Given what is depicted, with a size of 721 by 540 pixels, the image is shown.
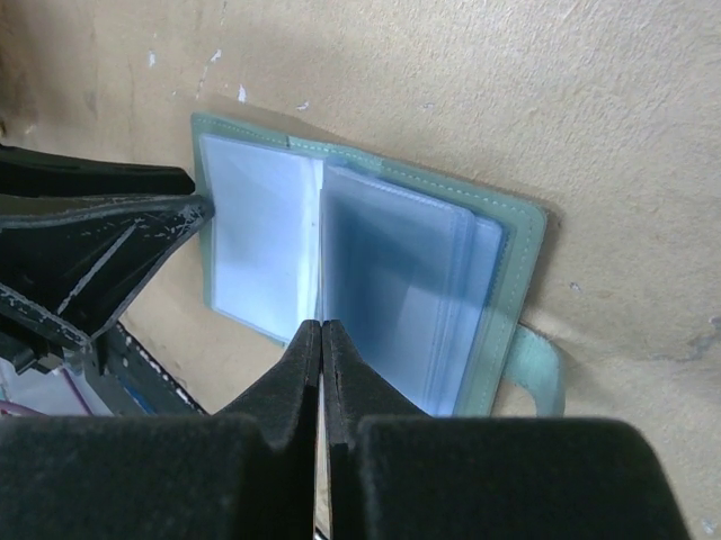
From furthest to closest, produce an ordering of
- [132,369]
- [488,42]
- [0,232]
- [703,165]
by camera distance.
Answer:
1. [132,369]
2. [0,232]
3. [488,42]
4. [703,165]

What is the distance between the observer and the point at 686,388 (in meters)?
0.138

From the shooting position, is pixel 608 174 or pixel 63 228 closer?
pixel 608 174

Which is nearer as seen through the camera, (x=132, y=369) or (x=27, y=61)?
(x=27, y=61)

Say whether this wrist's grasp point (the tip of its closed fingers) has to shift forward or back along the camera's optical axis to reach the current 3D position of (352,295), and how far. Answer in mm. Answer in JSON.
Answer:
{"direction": "forward", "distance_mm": 47}

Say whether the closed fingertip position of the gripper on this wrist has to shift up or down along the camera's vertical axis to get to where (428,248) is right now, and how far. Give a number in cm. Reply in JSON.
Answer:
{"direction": "up", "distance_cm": 2.5}

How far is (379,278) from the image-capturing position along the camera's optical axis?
18.5cm

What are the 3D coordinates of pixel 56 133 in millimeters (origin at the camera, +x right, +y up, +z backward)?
(-226, 102, -348)

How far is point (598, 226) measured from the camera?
13.8 cm

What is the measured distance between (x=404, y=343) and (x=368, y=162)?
0.069m

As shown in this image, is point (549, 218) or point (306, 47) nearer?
point (549, 218)

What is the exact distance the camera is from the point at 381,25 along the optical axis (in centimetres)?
15.8

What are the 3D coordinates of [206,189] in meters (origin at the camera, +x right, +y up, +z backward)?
(-0.077, 0.040, -0.239)

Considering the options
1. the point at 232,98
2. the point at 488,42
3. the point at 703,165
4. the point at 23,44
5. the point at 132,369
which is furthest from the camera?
the point at 132,369

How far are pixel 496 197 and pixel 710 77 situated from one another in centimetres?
5.7

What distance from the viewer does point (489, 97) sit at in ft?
0.476

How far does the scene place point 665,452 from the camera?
5.81 inches

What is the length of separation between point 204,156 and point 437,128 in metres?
0.126

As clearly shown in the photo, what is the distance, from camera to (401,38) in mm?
156

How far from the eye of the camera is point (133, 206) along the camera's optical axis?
19.3 centimetres

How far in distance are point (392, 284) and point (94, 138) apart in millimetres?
246

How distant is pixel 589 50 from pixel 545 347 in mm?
86

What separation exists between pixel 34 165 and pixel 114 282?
0.058 m

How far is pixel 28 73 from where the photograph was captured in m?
0.344

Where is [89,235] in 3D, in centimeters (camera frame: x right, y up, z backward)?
(-10.8, 1.4, -18.8)

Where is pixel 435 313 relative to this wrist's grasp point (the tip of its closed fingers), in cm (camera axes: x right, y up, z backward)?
(3.8, 0.2, -2.6)

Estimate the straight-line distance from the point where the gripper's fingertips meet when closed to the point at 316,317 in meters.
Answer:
0.066
